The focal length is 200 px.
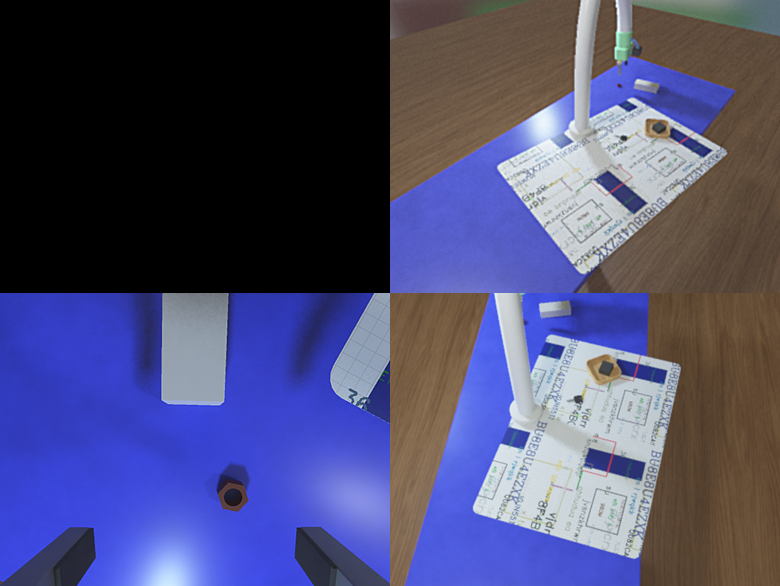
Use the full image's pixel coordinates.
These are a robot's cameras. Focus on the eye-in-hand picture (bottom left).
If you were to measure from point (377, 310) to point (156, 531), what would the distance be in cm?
22.2

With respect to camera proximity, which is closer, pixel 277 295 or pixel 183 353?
pixel 183 353

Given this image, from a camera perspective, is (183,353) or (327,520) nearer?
(183,353)

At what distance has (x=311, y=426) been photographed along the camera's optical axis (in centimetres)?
14.2

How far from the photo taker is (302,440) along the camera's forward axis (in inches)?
5.65

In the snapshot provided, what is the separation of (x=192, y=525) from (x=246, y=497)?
0.155 feet

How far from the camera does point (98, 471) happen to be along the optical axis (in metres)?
0.149

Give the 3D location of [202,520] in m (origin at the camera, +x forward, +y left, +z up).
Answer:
(0.150, -0.005, -0.061)

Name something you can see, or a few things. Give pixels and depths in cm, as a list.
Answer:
- nut (234, 503): 14.3 cm
- block (193, 348): 11.4 cm

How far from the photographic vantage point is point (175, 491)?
149 millimetres

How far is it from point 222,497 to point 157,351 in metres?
0.112

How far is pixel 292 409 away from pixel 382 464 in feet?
0.251

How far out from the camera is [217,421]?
0.144 meters

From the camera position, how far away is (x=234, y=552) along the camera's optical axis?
152 mm

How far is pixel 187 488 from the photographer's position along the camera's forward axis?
14.8 centimetres

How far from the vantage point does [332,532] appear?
149mm

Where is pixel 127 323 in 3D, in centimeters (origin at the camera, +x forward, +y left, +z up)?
(13.9, 4.7, 8.1)
